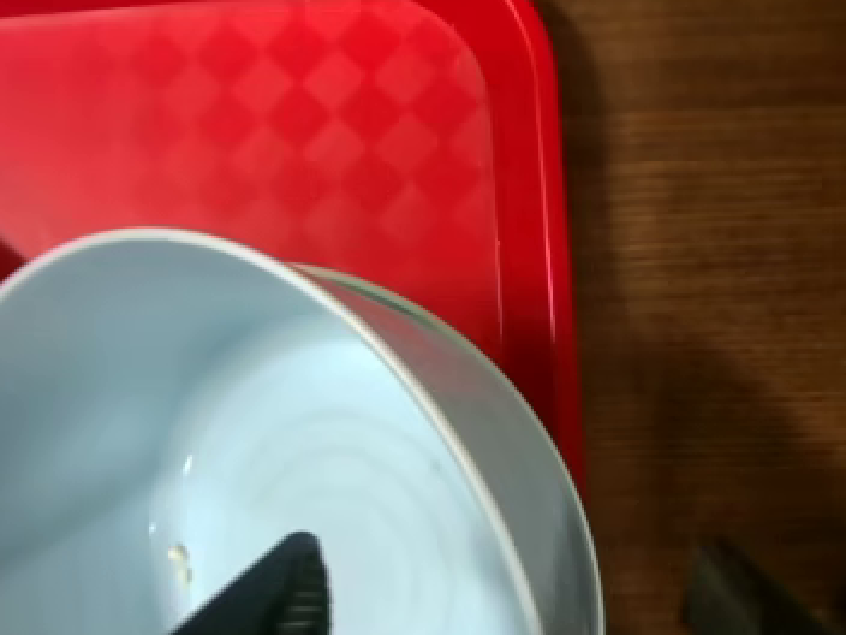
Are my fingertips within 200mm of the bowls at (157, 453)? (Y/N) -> Y.
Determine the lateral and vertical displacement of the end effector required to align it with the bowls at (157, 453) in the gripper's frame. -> 75mm to the left; 30mm down.
